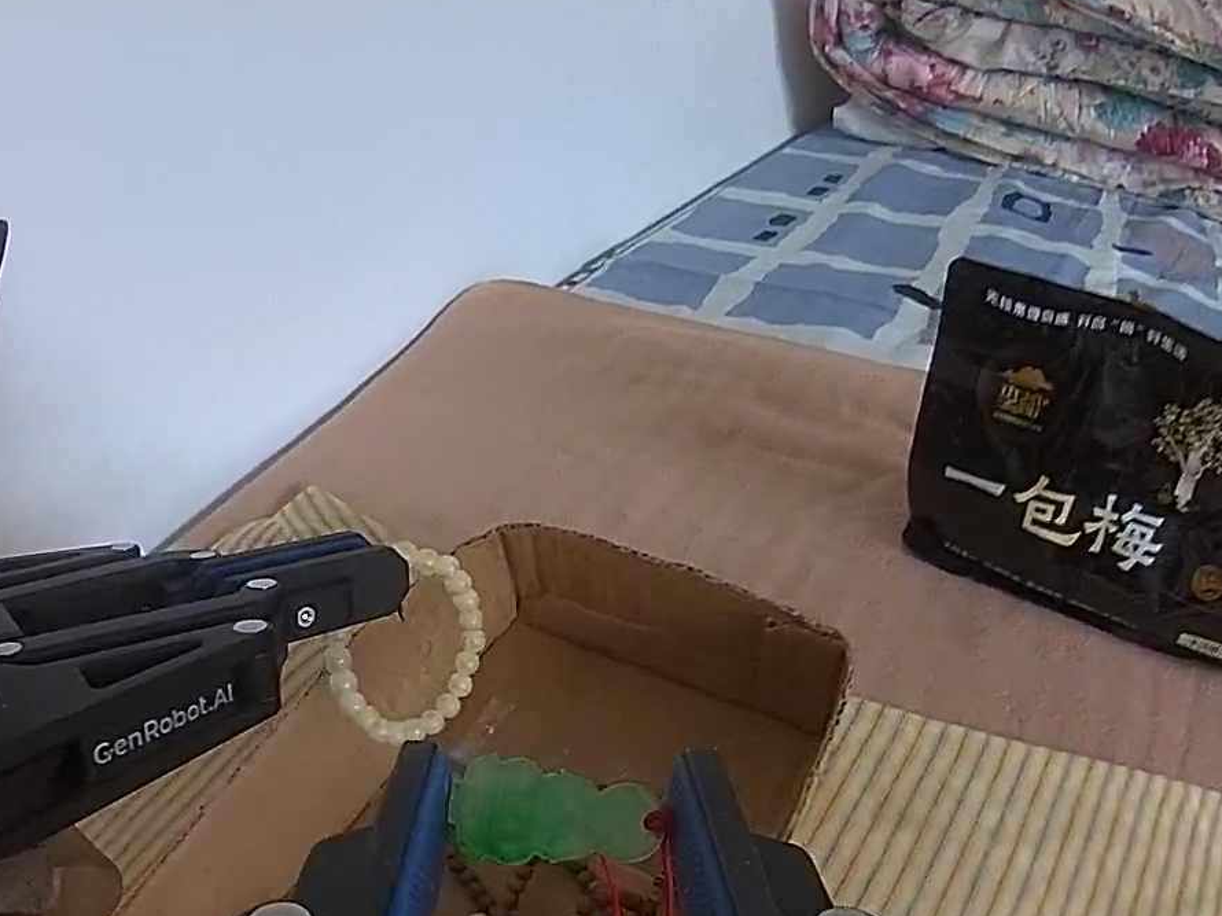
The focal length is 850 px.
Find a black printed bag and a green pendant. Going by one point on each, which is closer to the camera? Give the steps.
Black printed bag: at (1147, 512), depth ≈ 30.7 cm
Green pendant: at (549, 808), depth ≈ 12.0 cm
Comparison: 12.0 < 30.7
Closer: green pendant
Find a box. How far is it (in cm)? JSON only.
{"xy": [762, 677], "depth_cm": 32.4}
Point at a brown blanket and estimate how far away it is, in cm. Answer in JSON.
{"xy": [680, 416], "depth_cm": 51.6}
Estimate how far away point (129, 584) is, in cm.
19.3
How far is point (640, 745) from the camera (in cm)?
33.5
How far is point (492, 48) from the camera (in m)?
0.585
